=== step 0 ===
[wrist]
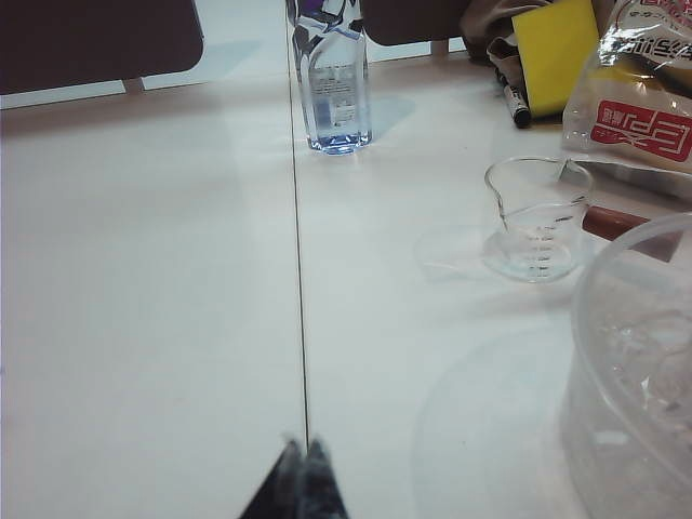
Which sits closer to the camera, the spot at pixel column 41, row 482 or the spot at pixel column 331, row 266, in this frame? spot at pixel column 41, row 482
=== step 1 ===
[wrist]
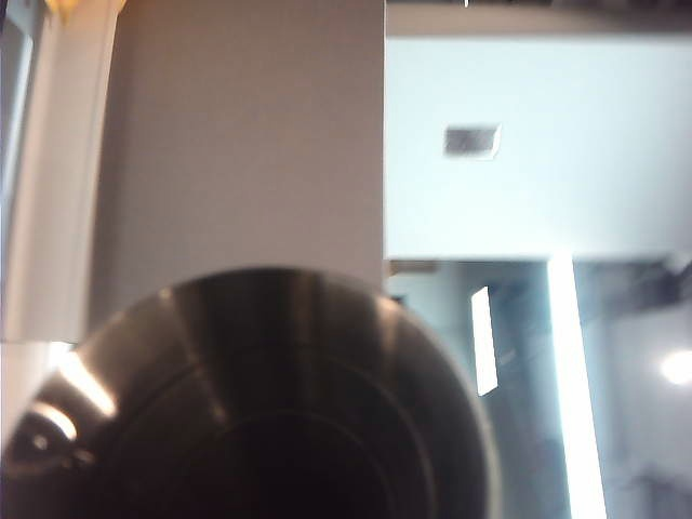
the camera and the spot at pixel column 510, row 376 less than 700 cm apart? Yes
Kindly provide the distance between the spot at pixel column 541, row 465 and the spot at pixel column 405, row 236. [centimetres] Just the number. 226.0
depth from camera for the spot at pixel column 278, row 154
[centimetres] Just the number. 51.5
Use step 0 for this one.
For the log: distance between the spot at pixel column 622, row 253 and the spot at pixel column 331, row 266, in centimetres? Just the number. 17.6
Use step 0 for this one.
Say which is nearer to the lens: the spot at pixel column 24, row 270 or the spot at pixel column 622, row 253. spot at pixel column 622, row 253
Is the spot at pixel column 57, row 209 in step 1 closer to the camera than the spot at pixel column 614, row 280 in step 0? No
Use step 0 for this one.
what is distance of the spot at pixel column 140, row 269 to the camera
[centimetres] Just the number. 34.0
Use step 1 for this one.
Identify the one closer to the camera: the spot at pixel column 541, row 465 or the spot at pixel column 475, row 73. spot at pixel column 475, row 73
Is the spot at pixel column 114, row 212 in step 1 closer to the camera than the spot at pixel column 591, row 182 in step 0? No
